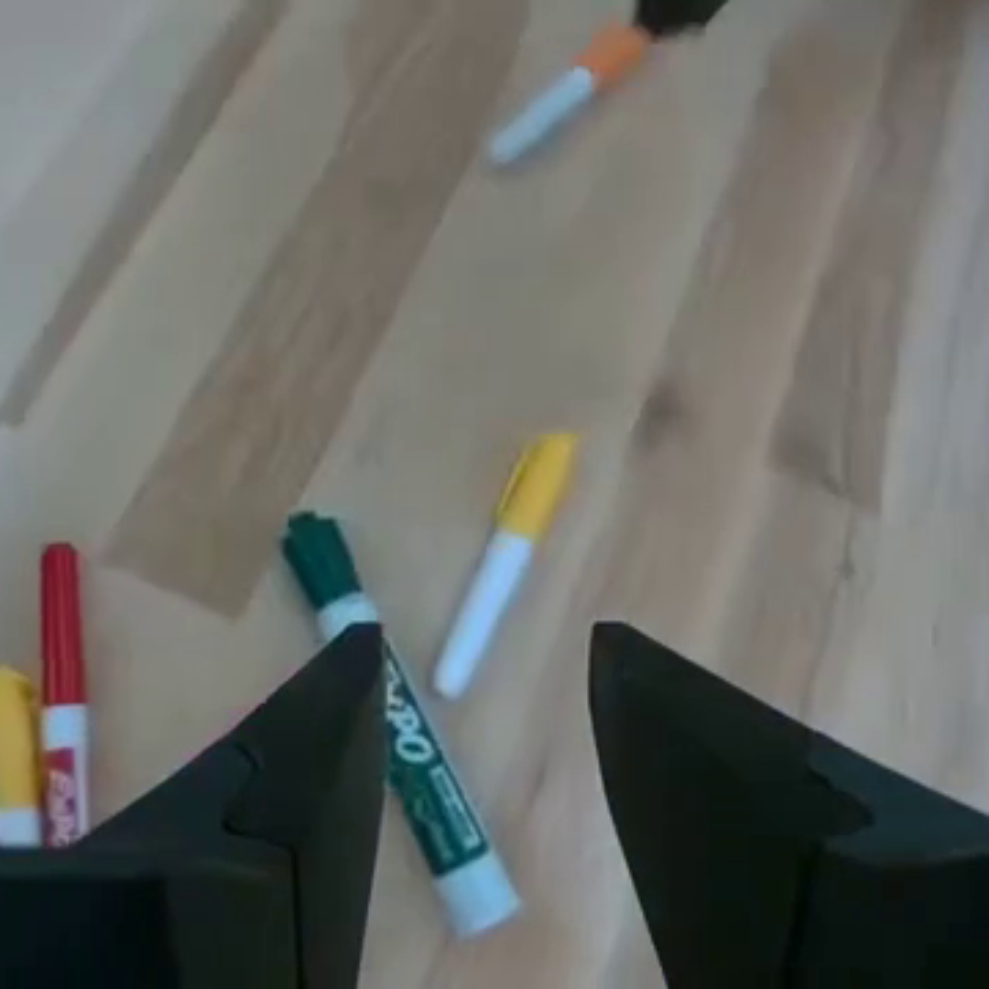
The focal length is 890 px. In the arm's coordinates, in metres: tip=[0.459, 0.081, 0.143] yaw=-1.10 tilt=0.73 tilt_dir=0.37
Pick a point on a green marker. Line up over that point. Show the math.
Green marker: at (473, 888)
Spot straight below the gripper: (386, 757)
Offset right in the picture ≈ 0.021 m
Offset up in the picture ≈ -0.033 m
Picture right, in the arm's axes = (cos(yaw), sin(yaw)) = (cos(-1.10), sin(-1.10)) = (0.454, -0.891)
Picture up, in the arm's axes = (-sin(yaw), cos(yaw)) = (0.891, 0.454)
Move = offset right × picture right + offset up × picture up = 0.021 × (0.454, -0.891) + (-0.033) × (0.891, 0.454) = (-0.020, -0.034) m
New position = tip + move = (0.459, 0.081) + (-0.020, -0.034) = (0.439, 0.047) m
Length of the move = √((-0.020)² + (-0.034)²) = 0.039 m
Already lined up (within 0.02 m)? 0.039 ≥ 0.02, so no
